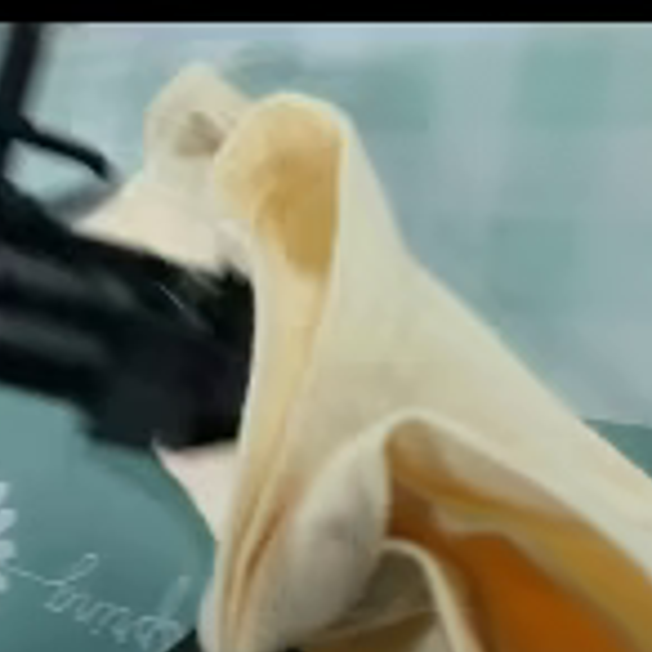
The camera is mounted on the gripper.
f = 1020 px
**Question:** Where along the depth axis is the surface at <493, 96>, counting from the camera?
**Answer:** About 18.5 inches.

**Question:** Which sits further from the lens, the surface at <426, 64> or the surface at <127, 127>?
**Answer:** The surface at <127, 127>.

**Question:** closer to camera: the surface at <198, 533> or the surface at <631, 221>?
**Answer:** The surface at <631, 221>.

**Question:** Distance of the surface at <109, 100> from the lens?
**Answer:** About 23.6 inches.

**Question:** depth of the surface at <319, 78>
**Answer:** About 20.6 inches.

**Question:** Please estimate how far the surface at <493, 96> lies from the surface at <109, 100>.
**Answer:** About 9.3 inches.

